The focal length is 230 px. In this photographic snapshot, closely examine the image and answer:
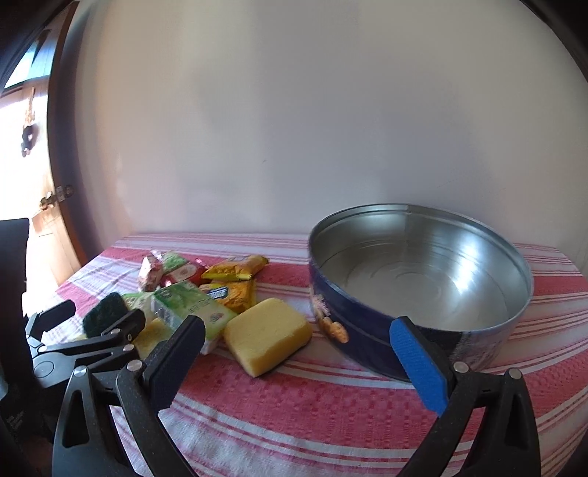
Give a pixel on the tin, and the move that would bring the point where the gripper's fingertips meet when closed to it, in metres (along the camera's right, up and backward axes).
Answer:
(422, 279), offset (0.147, 0.005, -0.110)

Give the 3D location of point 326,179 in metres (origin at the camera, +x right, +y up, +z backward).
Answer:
(0.046, 0.115, -0.344)

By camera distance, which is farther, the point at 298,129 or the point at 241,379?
the point at 298,129

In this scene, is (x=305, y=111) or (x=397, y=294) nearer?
(x=397, y=294)

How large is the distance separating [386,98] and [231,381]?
0.39m

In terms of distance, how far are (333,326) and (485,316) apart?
6.60 inches

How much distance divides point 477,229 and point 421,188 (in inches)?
4.34

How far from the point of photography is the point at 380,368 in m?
0.14

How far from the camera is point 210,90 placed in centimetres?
30.7

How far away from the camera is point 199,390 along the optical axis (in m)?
0.14

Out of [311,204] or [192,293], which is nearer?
[192,293]

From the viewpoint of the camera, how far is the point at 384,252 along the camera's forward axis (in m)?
0.29

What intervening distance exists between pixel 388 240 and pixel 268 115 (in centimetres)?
27.2

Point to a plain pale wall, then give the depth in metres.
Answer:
[311, 122], 0.304 metres

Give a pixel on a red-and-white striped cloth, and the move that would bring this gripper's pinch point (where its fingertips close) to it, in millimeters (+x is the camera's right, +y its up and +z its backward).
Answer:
(331,411), offset (22, -72, 4)

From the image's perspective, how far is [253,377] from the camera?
0.16m

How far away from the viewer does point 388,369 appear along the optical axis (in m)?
0.13

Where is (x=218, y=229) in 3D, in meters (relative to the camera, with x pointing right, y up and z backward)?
(-0.162, 0.047, -0.444)

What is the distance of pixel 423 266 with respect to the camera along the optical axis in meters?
0.26

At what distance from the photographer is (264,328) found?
16.3 centimetres
